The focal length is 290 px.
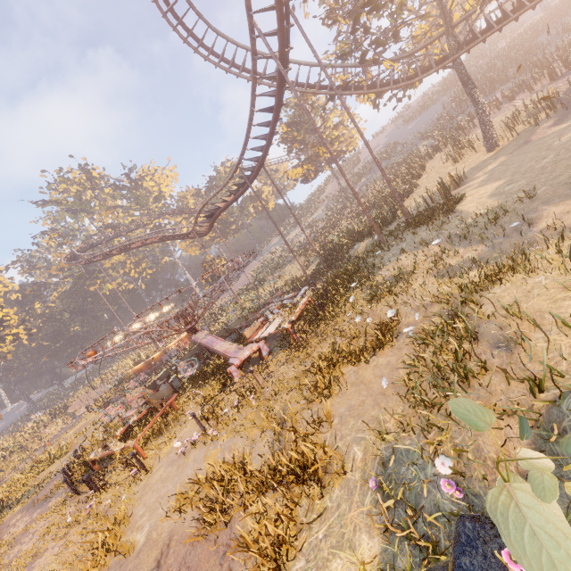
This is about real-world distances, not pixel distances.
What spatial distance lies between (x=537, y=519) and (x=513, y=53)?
54362 mm

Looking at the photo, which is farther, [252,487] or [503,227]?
[503,227]

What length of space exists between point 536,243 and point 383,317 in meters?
3.95

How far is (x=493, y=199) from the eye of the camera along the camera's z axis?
1071 cm

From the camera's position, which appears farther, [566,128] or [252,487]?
[566,128]

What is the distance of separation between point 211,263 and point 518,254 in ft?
141

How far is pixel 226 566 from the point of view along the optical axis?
433 centimetres

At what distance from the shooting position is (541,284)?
4.37m

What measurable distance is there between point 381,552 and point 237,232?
209 feet

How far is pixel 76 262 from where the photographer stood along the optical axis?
38531 mm

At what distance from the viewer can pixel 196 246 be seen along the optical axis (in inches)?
2643

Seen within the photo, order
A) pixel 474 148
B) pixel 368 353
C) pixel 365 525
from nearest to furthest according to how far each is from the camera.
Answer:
pixel 365 525 → pixel 368 353 → pixel 474 148

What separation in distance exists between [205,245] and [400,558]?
7093 cm

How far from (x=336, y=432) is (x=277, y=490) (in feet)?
4.47

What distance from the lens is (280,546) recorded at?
12.7ft

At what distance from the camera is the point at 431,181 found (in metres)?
23.7

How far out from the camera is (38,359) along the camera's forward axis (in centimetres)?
6594

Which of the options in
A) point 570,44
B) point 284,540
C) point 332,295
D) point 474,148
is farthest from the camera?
point 570,44

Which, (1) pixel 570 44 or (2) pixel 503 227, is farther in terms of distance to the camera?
(1) pixel 570 44

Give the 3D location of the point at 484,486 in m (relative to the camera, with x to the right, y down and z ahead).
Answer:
(2.14, 2.16, 3.06)

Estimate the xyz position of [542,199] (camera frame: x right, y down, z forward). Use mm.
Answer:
(7581, -2544, 8438)

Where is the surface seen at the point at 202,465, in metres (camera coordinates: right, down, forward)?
(-1.94, 4.23, 6.71)

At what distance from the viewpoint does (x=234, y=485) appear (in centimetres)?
558
